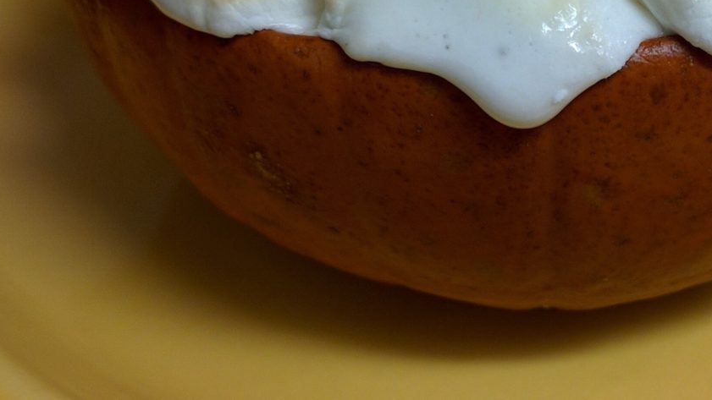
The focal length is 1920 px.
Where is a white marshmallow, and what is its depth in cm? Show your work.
Location: (485, 26)
Edge pixels: (326, 2), (659, 33)
Span in pixels = sqrt((659 - 326)**2 + (33 - 2)**2) = 334 px
True span ~ 4.7 cm
Distance from the camera = focal length * true span / span in pixels = 1920 * 4.7 / 334 = 27.0 cm
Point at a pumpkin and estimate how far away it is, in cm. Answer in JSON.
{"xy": [586, 168], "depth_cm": 28.5}
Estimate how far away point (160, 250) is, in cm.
34.9
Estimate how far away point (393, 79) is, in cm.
27.8
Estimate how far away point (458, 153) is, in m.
0.283
